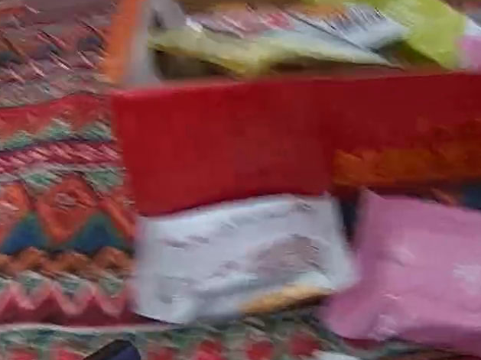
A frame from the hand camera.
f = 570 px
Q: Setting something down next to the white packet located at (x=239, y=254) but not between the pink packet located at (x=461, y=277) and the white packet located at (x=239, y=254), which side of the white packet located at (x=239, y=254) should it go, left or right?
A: left
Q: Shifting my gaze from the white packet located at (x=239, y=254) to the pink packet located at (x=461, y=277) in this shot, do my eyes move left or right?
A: right
